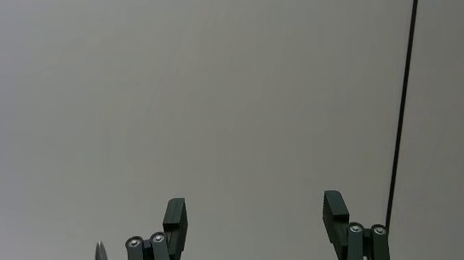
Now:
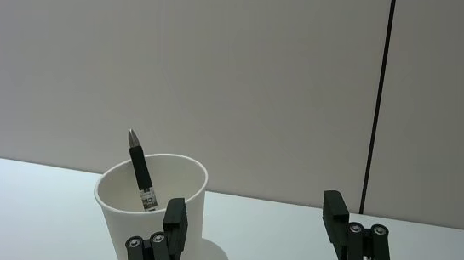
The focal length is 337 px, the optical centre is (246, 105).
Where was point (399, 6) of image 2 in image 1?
[413, 121]
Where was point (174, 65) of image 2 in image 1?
[164, 162]
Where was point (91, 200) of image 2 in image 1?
out of view
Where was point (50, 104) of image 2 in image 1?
[15, 193]
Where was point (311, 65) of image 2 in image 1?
[317, 175]
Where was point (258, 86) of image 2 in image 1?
[256, 194]
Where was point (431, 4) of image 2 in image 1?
[446, 122]
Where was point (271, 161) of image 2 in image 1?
out of view
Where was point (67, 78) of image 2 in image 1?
[42, 166]
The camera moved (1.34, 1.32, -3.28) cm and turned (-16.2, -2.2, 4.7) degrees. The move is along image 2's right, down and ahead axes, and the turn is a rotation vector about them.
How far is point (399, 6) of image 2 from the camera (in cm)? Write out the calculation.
In image 1: (413, 121)
Lens distortion: small
Without the rotation = (413, 121) rotated by (16.2, 2.2, -4.7) degrees = (432, 8)
Shift in x = 432 - 399 = 33 px
Pixels from centre = 432 - 246 = 186 px
Depth = (focal length * move right - pixels from centre * move ahead) / shift = (337 * 1.34 - 186 * (-3.28)) / 33 = (451.58 - (-610.08)) / 33 = 1061.66 / 33 = 32.2 cm
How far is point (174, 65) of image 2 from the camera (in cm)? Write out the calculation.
In image 1: (164, 162)
Lens distortion: small
Without the rotation = (164, 162) rotated by (16.2, 2.2, -4.7) degrees = (179, 72)
Shift in y = 72 - 65 = 7 px, too small to triangulate
Depth ~ 40.2 cm
